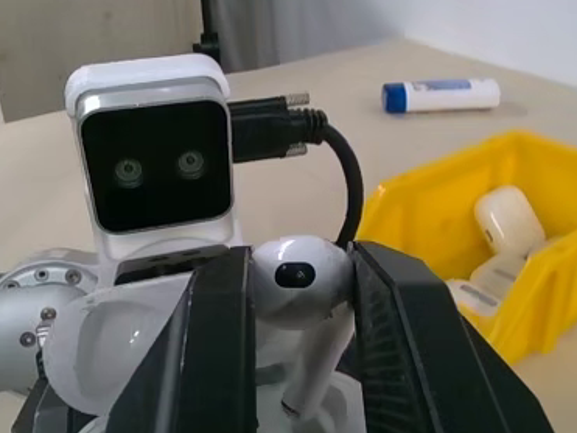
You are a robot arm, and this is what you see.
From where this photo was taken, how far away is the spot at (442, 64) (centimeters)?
83.8
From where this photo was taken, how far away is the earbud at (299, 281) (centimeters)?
9.8
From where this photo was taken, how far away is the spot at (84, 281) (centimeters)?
21.4
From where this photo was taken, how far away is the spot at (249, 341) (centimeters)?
7.0
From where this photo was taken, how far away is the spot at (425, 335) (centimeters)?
7.0
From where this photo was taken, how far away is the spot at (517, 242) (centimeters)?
38.7
